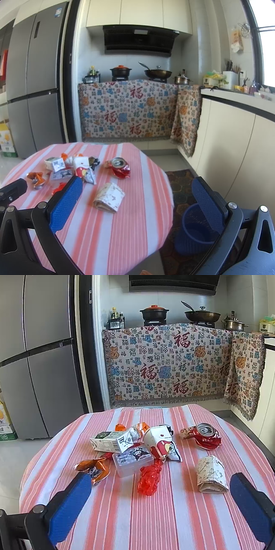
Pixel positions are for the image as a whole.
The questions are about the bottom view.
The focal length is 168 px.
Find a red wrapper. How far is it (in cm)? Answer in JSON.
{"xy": [149, 479], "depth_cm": 30.9}
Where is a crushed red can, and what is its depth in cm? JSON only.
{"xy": [205, 436], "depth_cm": 43.5}
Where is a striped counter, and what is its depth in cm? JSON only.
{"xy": [152, 535], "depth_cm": 24.8}
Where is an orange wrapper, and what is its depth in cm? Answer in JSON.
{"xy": [93, 468], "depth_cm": 32.6}
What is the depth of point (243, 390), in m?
1.123
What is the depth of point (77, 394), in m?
1.122
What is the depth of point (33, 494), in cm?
29.5
